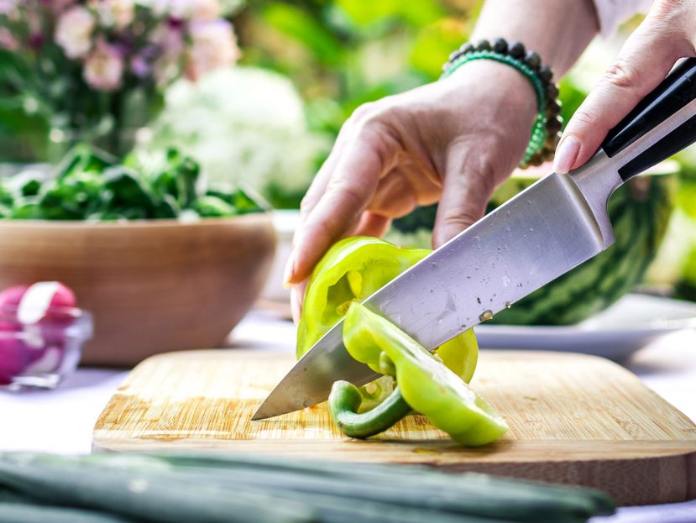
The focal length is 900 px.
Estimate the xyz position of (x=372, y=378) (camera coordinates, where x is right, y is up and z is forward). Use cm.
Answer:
(3, -14, 111)

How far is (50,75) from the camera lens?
2.19 m

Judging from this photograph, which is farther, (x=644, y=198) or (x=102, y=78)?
(x=102, y=78)

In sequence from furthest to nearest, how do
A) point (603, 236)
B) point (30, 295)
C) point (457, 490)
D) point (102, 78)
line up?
point (102, 78) → point (30, 295) → point (603, 236) → point (457, 490)

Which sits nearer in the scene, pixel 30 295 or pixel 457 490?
pixel 457 490

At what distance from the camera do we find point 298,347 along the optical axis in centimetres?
119

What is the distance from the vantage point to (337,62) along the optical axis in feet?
15.2

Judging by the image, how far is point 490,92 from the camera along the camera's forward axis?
133cm

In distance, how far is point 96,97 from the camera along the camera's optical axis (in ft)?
7.18

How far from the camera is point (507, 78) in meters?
1.36

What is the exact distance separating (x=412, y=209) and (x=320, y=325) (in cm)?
46

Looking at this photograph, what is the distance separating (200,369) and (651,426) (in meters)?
0.64

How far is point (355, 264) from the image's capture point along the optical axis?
1142mm

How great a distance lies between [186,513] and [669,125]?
70cm

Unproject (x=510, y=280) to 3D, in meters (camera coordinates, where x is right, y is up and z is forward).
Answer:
(0.20, -0.02, 1.08)

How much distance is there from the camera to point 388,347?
94 cm

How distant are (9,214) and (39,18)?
2.52 ft

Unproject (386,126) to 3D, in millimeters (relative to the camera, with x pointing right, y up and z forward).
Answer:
(55, 192, 1279)

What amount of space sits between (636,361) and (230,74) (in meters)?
1.92

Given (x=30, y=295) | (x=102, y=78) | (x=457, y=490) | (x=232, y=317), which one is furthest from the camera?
(x=102, y=78)

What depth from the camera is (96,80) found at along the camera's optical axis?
6.82ft

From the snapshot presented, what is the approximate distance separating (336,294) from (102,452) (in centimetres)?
37
